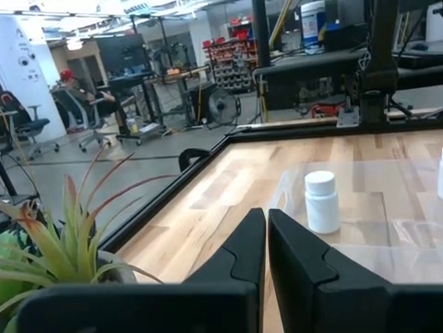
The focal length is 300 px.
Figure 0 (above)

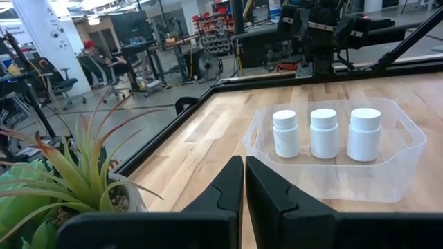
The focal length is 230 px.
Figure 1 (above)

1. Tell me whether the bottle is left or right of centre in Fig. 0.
right
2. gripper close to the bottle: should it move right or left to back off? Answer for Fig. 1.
left
